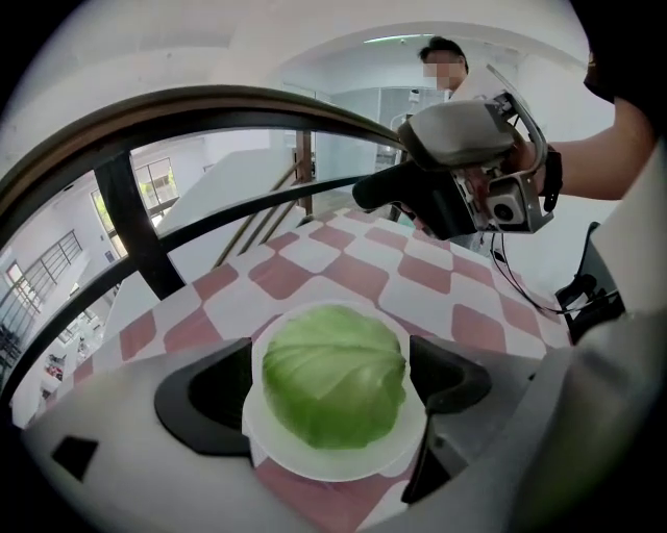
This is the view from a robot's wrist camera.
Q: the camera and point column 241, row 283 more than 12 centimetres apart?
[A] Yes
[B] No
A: A
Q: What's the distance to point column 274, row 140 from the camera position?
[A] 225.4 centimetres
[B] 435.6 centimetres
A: A
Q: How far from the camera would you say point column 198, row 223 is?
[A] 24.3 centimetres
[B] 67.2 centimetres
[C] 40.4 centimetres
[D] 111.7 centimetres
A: A
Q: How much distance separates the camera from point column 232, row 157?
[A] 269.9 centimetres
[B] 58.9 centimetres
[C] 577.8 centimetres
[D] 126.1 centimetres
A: D
